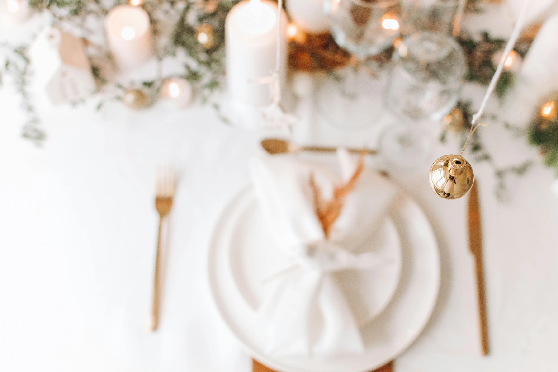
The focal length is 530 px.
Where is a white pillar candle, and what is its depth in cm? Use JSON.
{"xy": [129, 35], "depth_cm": 65.4}
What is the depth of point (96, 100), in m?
0.687
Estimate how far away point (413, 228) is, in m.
0.619
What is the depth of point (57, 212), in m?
0.645
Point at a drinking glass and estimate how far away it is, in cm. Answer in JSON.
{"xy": [421, 91], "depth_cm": 66.7}
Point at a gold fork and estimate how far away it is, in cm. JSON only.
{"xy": [162, 211], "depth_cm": 63.5}
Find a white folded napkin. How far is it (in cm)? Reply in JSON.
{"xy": [313, 256], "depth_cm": 52.6}
